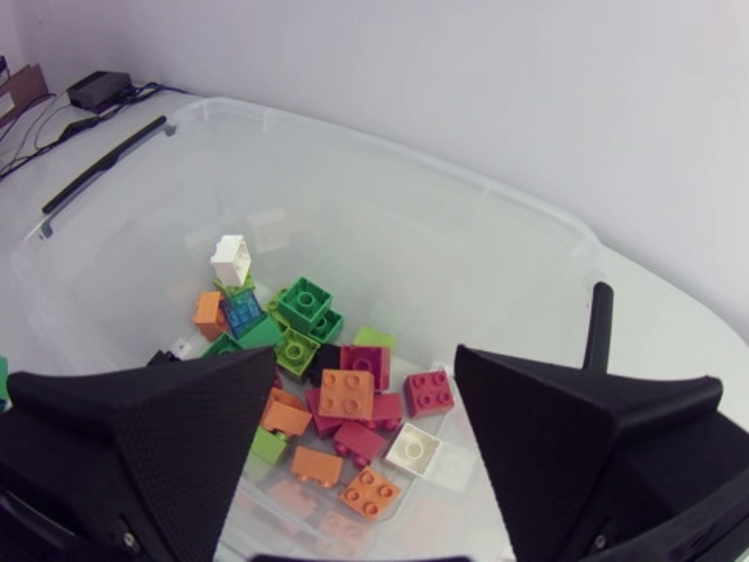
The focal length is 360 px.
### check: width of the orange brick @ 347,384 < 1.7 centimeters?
Nope.

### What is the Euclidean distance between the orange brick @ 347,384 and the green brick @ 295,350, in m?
Best guess: 0.072 meters.

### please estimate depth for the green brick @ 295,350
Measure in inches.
Its depth is about 10.8 inches.

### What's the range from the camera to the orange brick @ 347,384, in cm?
21.7 centimeters, roughly.

